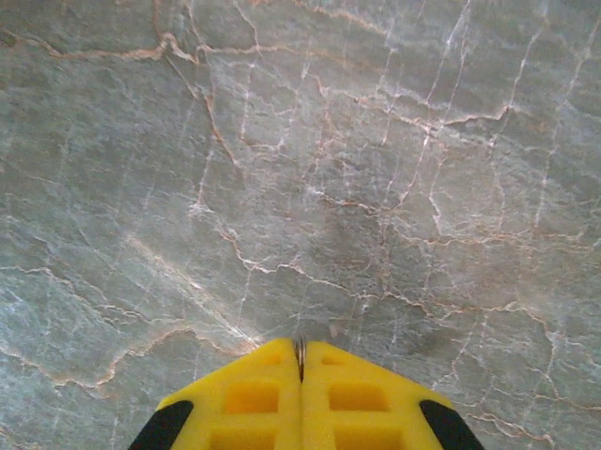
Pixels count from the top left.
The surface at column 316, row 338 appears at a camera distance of 120 mm.
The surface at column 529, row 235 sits 109 mm from the camera.
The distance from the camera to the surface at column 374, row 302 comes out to 117 mm.
